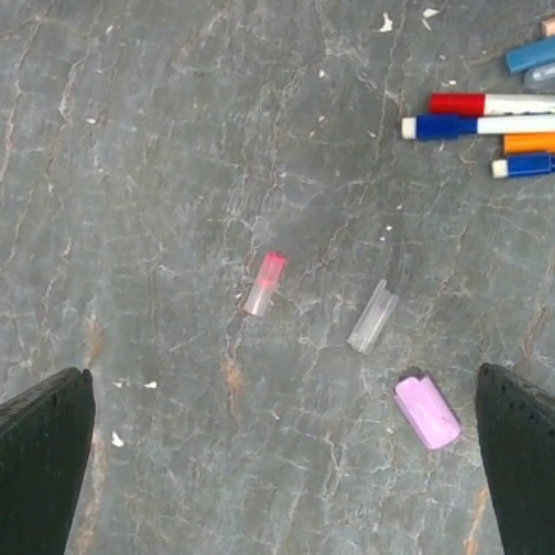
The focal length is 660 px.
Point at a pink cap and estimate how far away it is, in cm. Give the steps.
Position in the image: (429, 415)
Edge pixels: (405, 379), (447, 443)
Span in pixels = √((447 - 405)² + (443 - 379)²) = 77 px
Actual span ≈ 4.3 cm
Distance from the camera = focal length × actual span / span in pixels = 660 × 4.3 / 77 = 36.9 cm
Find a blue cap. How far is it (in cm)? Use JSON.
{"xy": [546, 50], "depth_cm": 35.2}
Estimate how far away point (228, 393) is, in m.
0.421
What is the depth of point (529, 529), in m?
0.114
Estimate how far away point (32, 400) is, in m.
0.118
